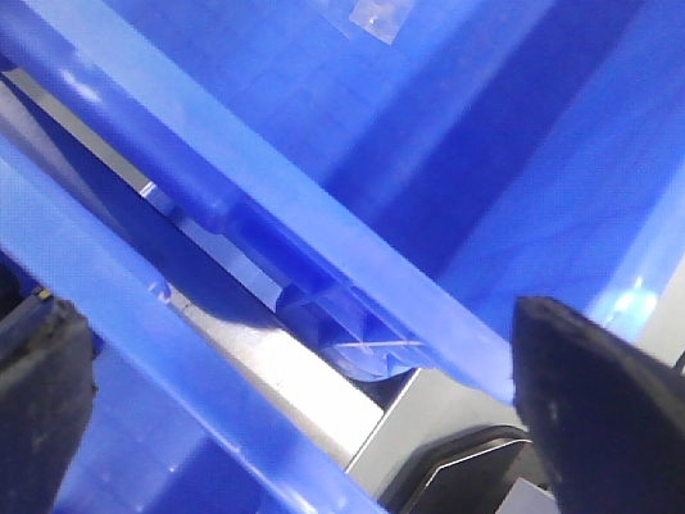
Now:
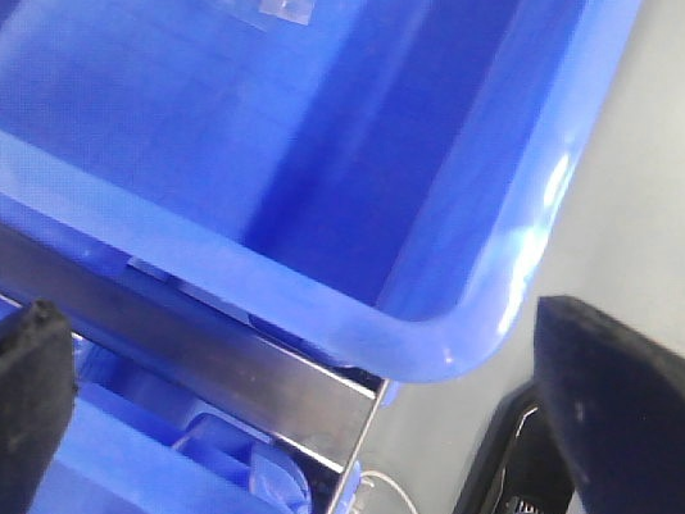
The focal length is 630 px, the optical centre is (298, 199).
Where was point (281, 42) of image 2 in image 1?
[362, 54]
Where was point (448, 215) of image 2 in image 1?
[514, 260]
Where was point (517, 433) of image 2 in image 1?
[426, 484]
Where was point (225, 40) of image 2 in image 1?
[310, 36]
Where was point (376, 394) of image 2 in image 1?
[385, 411]
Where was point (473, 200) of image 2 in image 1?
[560, 252]
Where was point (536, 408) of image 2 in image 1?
[453, 462]
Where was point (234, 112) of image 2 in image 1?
[303, 107]
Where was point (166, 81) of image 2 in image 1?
[246, 59]
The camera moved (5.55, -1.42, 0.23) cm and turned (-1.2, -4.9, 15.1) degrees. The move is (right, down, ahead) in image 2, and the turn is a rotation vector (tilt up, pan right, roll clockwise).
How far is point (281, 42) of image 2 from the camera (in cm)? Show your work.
Match in image 1: (362, 54)
Lens distortion: small
Corrected for the turn = (362, 54) rotated by (1.2, 4.9, -15.1) degrees = (374, 20)
Parallax in x = 374 - 281 = 93 px
Pixels from centre = 374 - 298 = 76 px
Depth = (focal length * move right - pixels from centre * move ahead) / parallax = (630 * 5.55 - 76 * 0.23) / 93 = (3496.5 - 17.48) / 93 = 3479.02 / 93 = 37.4 cm
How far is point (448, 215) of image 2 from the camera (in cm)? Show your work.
Match in image 1: (514, 260)
Lens distortion: small
Corrected for the turn = (514, 260) rotated by (1.2, 4.9, -15.1) degrees = (582, 181)
Parallax in x = 582 - 448 = 134 px
Pixels from centre = 582 - 298 = 284 px
Depth = (focal length * move right - pixels from centre * move ahead) / parallax = (630 * 5.55 - 284 * 0.23) / 134 = (3496.5 - 65.32) / 134 = 3431.18 / 134 = 25.6 cm
